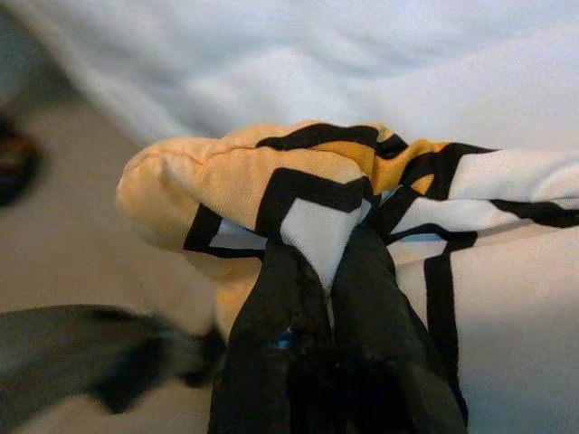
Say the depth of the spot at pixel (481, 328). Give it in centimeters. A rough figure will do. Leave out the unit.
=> 8
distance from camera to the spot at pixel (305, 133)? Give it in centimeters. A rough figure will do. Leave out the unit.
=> 9
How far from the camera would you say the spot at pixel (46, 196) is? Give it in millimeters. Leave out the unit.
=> 888
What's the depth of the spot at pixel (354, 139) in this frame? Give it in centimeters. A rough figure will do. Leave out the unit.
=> 9
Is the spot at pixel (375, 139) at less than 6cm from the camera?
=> No.
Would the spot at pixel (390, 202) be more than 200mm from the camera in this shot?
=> No.
